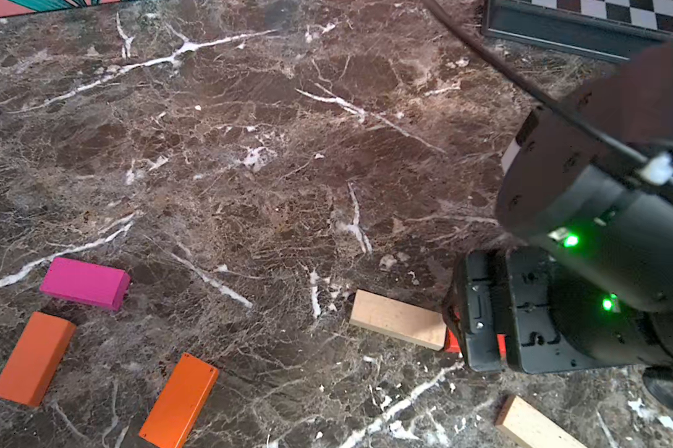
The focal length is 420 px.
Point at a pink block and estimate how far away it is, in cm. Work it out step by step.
Location: (79, 282)
Edge pixels: (46, 274), (125, 292)
Apparent span = √((125 - 46)² + (292 - 274)²) = 81 px
Actual span ≈ 6.6 cm
Distance from the camera = focal length × actual span / apparent span = 420 × 6.6 / 81 = 34.2 cm
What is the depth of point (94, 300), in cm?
32.7
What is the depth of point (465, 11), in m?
0.512
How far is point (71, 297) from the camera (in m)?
0.329
